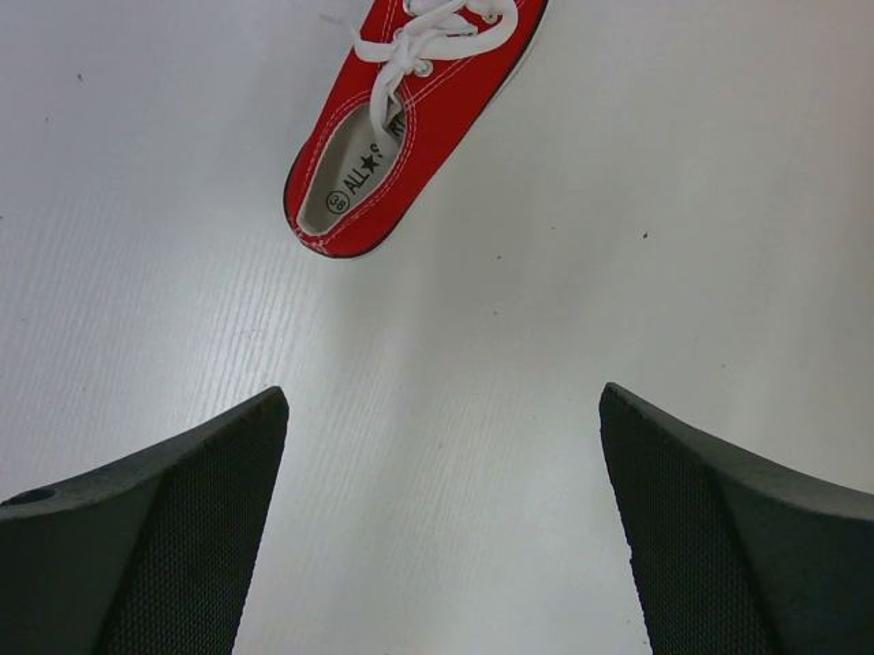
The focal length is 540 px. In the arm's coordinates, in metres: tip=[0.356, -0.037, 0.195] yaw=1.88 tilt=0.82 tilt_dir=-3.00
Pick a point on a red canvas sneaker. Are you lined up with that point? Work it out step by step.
Red canvas sneaker: pixel (396, 116)
Where the gripper would land if lowered vertically: (388, 338)
Gap right in the image ~ 0.001 m
Gap up in the image ~ 0.117 m
Image right, in the arm's axes = (cos(yaw), sin(yaw)) = (cos(1.88), sin(1.88)) = (-0.304, 0.953)
Image up, in the arm's axes = (-sin(yaw), cos(yaw)) = (-0.953, -0.304)
Move = gap right * image right + gap up * image up = 0.001 * (-0.304, 0.953) + 0.117 * (-0.953, -0.304) = (-0.112, -0.035) m
New position = tip + move = (0.356, -0.037) + (-0.112, -0.035) = (0.244, -0.072) m
Distance to move = sqrt((-0.112)**2 + (-0.035)**2) = 0.117 m
Lined up (within 0.02 m)? 0.117 >= 0.02, so no
